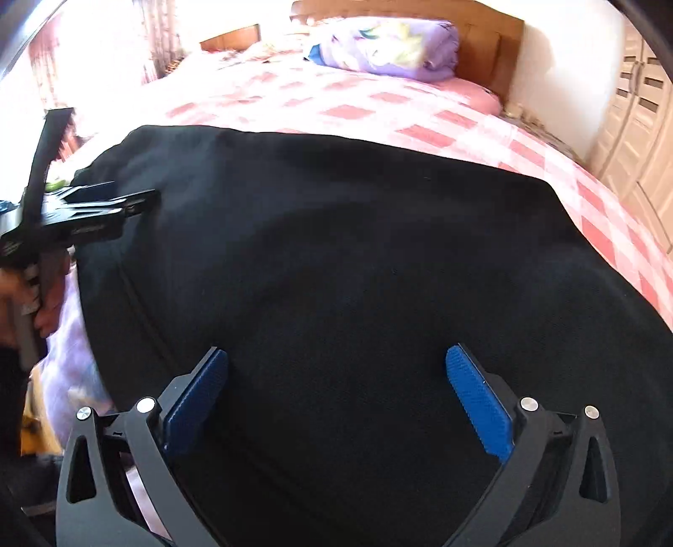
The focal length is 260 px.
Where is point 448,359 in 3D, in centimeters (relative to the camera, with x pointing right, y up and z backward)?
(4.8, -3.4, -10.1)

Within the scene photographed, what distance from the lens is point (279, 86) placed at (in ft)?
1.398

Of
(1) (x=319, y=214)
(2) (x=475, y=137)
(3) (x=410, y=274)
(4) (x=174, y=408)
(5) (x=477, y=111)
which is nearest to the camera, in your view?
(4) (x=174, y=408)

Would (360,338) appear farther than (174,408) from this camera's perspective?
Yes

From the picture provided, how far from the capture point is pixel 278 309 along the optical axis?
0.398 feet

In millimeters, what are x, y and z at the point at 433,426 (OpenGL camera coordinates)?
(39, -59, -89)

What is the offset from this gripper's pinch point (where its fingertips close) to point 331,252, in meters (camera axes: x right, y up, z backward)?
(-0.004, 0.051, -0.008)

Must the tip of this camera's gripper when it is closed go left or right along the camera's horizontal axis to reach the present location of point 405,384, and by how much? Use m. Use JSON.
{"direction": "right", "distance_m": 0.027}

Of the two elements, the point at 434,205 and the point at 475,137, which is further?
the point at 475,137

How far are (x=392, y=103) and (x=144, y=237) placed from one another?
36.4cm

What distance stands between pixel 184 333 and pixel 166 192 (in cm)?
14.3

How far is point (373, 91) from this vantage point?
358 mm

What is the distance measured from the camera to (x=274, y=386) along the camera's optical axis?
0.336ft

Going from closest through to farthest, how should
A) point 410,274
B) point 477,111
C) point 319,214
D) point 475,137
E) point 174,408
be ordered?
point 174,408 < point 410,274 < point 319,214 < point 475,137 < point 477,111

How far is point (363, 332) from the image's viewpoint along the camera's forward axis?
0.113m

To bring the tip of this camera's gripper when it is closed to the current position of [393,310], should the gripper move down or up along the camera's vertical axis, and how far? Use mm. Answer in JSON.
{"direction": "up", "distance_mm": 23}

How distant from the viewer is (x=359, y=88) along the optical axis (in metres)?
0.370

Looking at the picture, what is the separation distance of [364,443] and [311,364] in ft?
0.132

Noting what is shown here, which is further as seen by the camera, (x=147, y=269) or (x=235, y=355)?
(x=147, y=269)

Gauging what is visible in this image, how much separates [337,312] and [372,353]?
0.025 metres

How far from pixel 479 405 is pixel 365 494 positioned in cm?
5.5

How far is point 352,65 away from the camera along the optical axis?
0.892m

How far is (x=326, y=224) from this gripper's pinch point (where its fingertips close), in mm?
71

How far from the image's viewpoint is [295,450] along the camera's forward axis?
0.289 feet

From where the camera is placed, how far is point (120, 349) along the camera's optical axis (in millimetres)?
115

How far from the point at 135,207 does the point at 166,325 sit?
11.3 cm

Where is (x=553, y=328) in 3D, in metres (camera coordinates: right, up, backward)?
(0.113, -0.025, -0.100)
